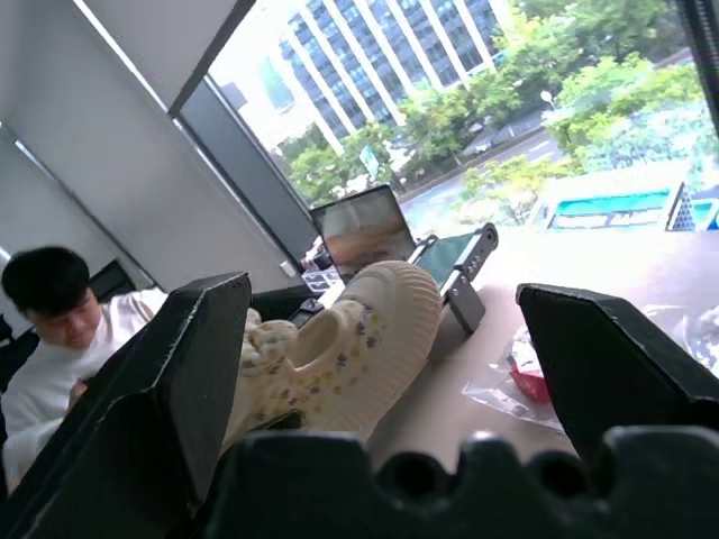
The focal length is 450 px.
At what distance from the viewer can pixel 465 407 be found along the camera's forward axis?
0.44 m

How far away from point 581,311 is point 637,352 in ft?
0.05

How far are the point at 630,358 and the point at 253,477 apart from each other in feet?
0.18

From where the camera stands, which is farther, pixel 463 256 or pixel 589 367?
pixel 463 256

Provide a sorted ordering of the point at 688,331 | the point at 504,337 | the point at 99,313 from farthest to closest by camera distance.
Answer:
1. the point at 99,313
2. the point at 504,337
3. the point at 688,331

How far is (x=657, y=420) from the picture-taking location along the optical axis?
6.3cm

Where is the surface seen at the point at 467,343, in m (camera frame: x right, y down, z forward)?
(0.135, 0.089, 0.538)

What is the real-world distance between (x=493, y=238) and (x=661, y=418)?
62.5 cm

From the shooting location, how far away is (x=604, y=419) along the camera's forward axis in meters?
0.07

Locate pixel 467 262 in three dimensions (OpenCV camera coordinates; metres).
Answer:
(0.152, -0.010, 0.605)

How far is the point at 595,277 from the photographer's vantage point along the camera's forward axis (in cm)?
51.1

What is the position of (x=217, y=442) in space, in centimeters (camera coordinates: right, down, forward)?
(-2.3, 2.9, 7.5)

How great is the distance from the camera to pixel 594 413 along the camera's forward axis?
0.07m

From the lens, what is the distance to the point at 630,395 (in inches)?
2.62

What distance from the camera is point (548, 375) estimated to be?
9.1 cm

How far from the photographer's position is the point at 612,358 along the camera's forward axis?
0.07 metres

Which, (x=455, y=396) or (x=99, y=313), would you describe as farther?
(x=99, y=313)

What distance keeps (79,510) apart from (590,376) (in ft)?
0.25

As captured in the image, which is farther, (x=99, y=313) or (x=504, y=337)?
(x=99, y=313)

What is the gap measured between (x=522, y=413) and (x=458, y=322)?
202 mm

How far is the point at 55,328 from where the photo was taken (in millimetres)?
924

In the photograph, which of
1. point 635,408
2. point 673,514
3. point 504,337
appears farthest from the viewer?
point 504,337

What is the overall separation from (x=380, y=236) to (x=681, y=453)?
91.0 cm
